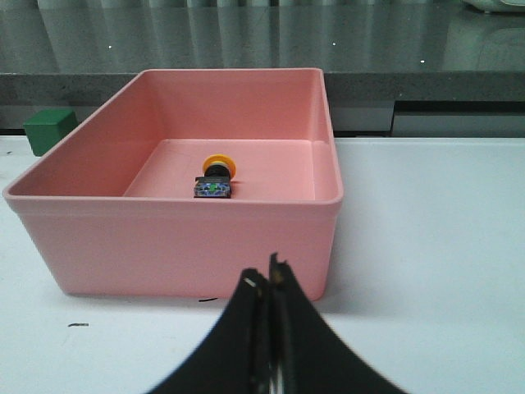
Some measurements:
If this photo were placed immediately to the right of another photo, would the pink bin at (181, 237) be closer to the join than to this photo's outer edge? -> yes
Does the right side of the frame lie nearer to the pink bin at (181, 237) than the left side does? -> no
